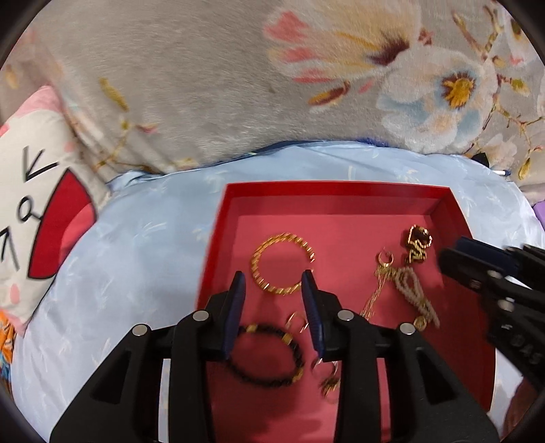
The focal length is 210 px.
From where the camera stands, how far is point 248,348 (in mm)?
148

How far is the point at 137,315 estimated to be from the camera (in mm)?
169

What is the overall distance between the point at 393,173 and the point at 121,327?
14.72 inches

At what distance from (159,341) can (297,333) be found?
120mm

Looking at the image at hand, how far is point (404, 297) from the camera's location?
15.7cm

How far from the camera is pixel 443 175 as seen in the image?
0.222m

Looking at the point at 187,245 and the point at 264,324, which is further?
the point at 187,245

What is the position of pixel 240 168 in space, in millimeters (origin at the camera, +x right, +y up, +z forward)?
(-45, 73, 285)

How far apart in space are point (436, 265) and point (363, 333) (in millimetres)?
175

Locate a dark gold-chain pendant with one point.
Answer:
[419, 244]

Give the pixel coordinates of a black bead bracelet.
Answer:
[269,354]

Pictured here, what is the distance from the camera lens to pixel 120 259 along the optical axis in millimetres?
208

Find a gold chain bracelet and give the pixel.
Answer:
(269, 254)

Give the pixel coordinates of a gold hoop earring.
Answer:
(296, 320)

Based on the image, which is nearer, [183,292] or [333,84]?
[183,292]

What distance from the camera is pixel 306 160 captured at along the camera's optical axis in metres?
0.264

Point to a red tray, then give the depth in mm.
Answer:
(334, 191), 192 mm

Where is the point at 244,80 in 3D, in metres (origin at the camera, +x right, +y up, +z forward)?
(-0.034, 0.165, 0.205)

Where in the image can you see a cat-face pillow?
(31, 191)

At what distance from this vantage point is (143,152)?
0.288 meters

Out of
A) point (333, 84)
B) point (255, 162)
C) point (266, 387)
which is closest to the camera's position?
point (266, 387)

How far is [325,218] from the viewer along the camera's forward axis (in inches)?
8.50

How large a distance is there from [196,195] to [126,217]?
10.9 cm
